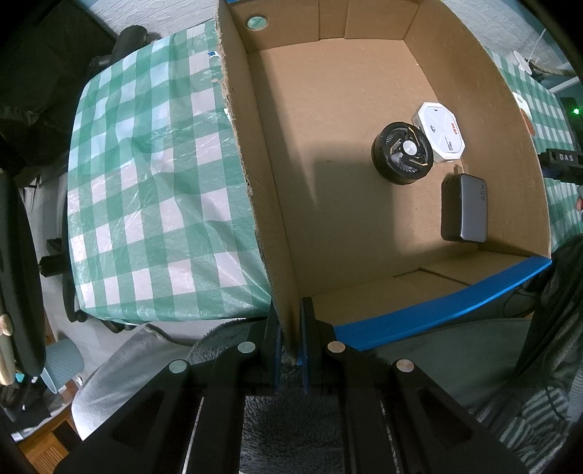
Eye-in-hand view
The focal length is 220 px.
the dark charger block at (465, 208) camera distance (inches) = 6.4
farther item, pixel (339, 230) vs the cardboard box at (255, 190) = pixel (339, 230)
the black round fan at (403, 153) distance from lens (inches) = 6.8
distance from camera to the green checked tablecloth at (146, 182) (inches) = 8.7
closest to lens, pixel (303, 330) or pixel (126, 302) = pixel (303, 330)
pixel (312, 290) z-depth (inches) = 8.2
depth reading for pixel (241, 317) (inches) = 8.7
